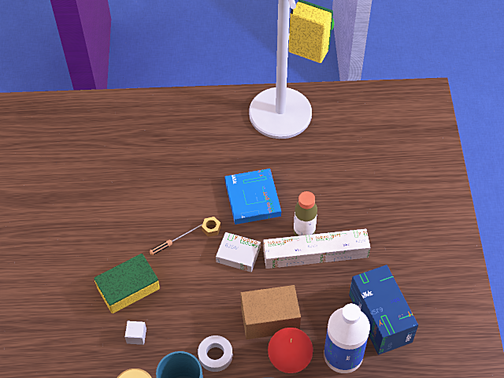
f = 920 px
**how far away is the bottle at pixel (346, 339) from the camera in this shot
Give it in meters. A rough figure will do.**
~1.5 m.

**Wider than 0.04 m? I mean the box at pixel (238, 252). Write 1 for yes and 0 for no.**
1

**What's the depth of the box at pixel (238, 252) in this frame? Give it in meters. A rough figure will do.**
~1.7 m.

